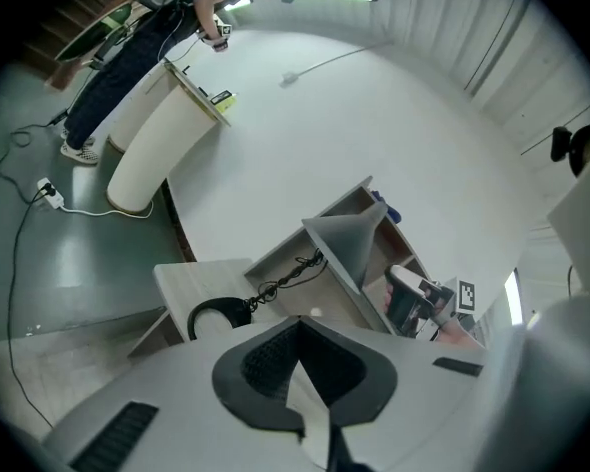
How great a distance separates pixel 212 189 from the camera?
0.859 meters

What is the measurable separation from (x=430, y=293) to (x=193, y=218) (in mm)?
1140

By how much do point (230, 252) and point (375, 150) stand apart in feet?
3.068

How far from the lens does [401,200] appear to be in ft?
1.971

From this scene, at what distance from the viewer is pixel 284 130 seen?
0.795 meters

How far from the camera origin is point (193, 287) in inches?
12.80

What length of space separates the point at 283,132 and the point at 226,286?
2.828ft

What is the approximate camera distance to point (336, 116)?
0.737m

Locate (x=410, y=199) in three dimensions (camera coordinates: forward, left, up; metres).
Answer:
(0.590, -0.533, 0.172)

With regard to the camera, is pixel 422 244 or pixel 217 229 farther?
pixel 217 229

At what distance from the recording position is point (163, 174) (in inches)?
26.50

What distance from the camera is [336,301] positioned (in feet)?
1.960

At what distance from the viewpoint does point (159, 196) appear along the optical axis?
927 millimetres

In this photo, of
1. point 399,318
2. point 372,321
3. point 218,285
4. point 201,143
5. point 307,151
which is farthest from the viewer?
point 201,143

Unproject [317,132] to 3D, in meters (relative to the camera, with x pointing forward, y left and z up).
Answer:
(0.749, -0.124, 0.581)

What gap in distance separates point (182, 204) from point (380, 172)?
4.035 feet

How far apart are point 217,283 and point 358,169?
30.00 inches

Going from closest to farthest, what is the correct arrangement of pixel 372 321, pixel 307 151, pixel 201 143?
pixel 372 321 < pixel 307 151 < pixel 201 143

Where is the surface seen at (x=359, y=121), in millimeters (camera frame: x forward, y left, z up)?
(703, -363, 654)

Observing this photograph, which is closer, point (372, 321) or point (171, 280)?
point (171, 280)

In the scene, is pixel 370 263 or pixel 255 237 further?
pixel 255 237

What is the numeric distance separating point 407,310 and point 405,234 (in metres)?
0.457

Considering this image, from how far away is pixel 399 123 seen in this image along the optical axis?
64.6 cm
